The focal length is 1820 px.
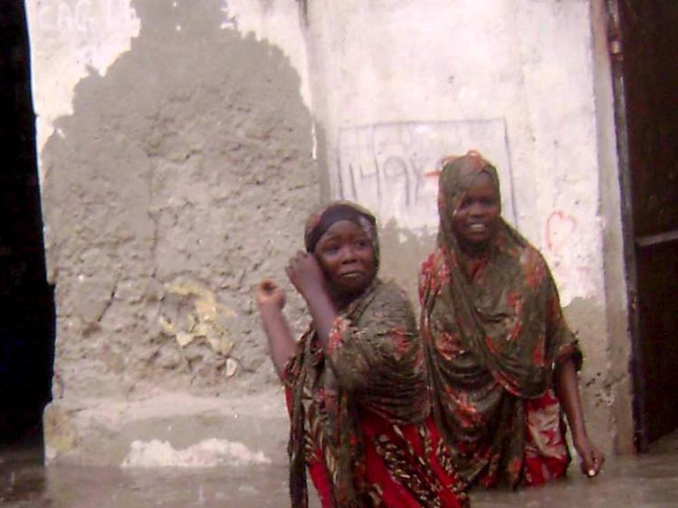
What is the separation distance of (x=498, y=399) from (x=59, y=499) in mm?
1831

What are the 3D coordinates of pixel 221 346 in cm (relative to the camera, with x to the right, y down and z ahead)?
(-48, 38, 754)

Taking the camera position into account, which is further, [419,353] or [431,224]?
[431,224]

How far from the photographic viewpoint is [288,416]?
6.80 meters

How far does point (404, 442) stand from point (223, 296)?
2054 millimetres

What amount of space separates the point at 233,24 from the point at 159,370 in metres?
1.47

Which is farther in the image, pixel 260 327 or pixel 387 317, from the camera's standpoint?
pixel 260 327

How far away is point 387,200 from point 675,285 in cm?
124

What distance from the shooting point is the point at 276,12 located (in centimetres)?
731

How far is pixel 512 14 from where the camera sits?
6954 millimetres

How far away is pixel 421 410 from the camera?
18.3 ft

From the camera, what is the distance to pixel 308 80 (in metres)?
7.27

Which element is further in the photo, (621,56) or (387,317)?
(621,56)

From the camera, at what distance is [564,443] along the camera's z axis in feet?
21.6

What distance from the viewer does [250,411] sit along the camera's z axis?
7470 mm

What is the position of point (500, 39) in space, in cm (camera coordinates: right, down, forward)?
(62, -83, 699)

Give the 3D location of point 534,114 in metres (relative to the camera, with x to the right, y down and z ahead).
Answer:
(0.75, -0.53, 6.93)

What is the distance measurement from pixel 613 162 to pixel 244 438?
1881 mm

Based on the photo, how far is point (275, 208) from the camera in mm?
7392

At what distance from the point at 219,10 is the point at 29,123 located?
3197 mm

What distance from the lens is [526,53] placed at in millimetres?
6924
